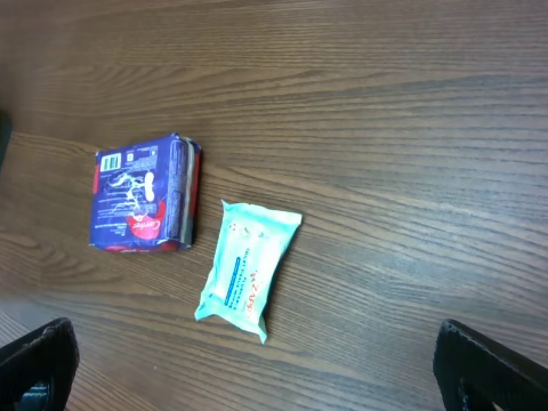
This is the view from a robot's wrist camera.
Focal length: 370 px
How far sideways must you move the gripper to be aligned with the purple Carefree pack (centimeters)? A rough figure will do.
Left by 12 cm
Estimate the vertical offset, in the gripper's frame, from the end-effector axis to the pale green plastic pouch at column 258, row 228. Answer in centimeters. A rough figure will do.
Down by 10 cm
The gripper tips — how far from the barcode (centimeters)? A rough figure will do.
39 cm
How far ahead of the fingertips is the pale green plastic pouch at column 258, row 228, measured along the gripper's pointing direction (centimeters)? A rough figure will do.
25 cm
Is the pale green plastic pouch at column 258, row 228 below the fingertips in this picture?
No
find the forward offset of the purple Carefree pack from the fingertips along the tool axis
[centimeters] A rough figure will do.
31 cm
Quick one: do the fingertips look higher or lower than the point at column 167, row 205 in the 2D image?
Lower
